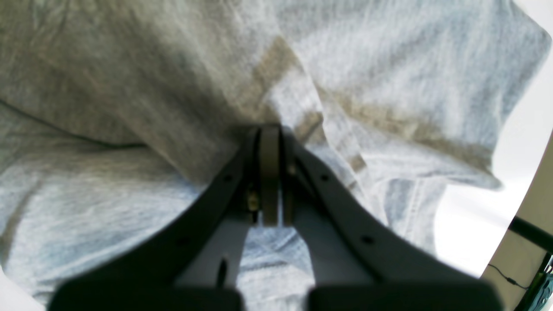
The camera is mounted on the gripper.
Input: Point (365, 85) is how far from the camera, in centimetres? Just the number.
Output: 12.9
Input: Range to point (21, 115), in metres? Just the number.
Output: 0.093
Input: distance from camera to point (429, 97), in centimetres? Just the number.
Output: 14.1
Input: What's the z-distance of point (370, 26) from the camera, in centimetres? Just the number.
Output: 12.0
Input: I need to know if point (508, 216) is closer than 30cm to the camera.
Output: Yes
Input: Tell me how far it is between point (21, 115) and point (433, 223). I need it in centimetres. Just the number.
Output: 24.5
